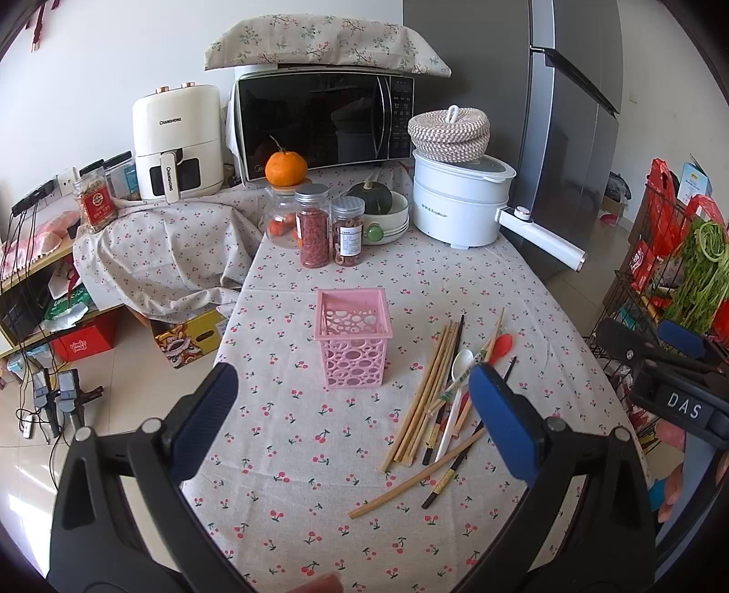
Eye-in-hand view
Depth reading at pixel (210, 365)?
Roughly 70.3cm
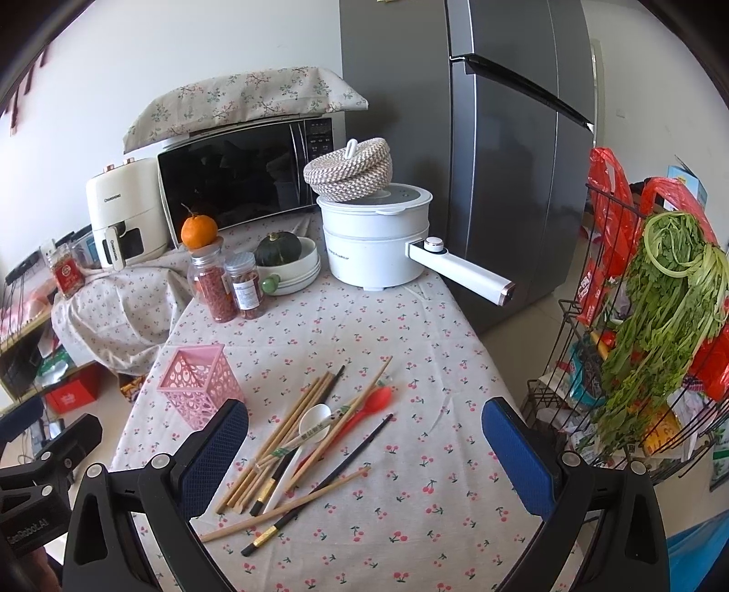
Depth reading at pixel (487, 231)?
Roughly 61.9cm
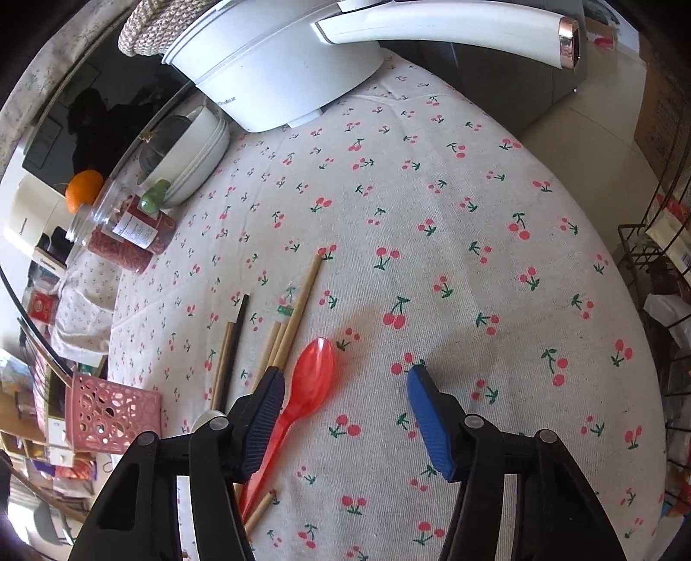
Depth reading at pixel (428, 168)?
Roughly 16.0cm
